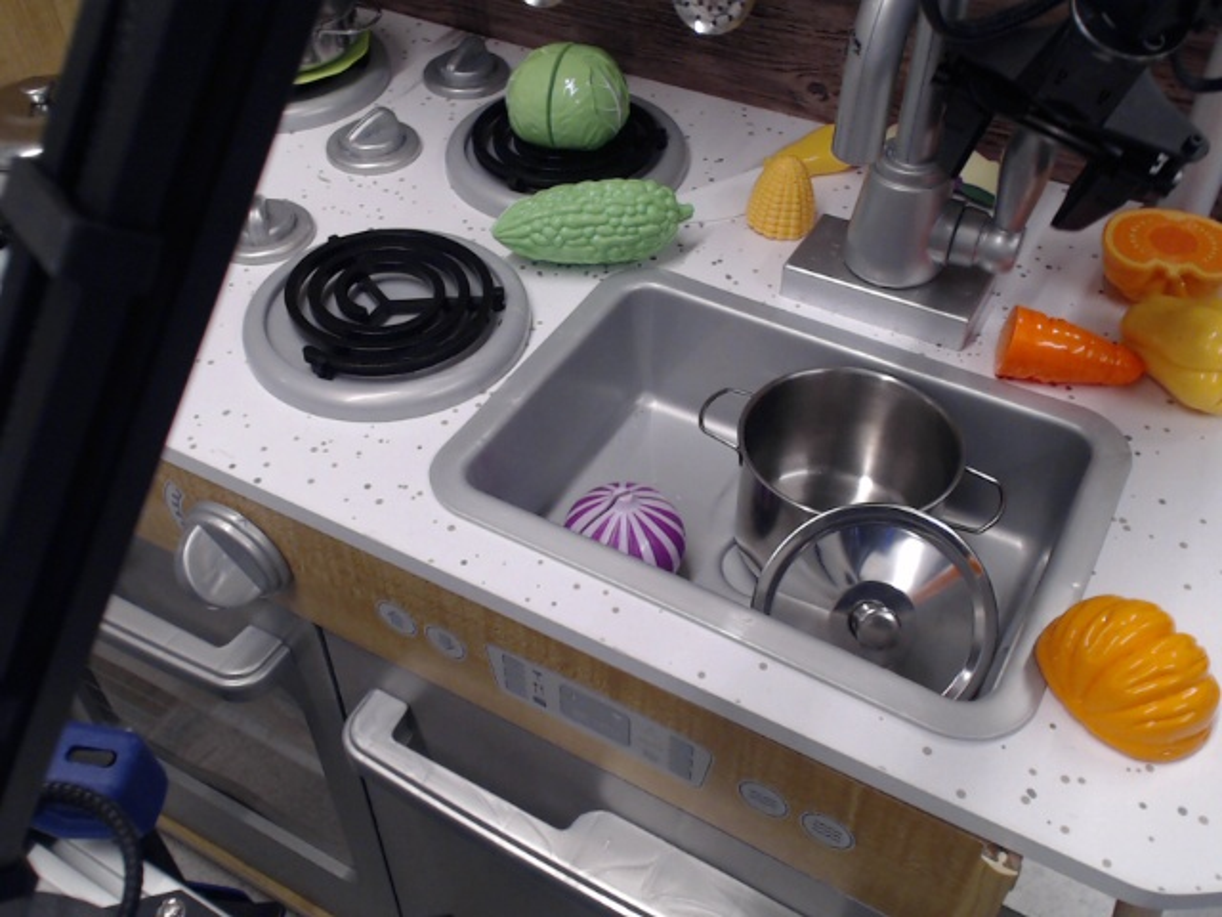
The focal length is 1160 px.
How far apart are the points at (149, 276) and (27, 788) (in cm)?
9.1
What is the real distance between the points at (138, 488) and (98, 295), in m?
0.03
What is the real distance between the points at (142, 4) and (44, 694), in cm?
10.6
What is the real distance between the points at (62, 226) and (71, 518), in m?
0.04
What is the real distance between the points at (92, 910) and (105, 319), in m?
0.17
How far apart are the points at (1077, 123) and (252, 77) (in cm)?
37.2
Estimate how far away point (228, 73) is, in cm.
15.1
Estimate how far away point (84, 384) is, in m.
0.16
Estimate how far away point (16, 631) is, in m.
0.17
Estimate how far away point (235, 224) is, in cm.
16.3
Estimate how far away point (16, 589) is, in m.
0.17
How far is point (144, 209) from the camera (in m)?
0.15
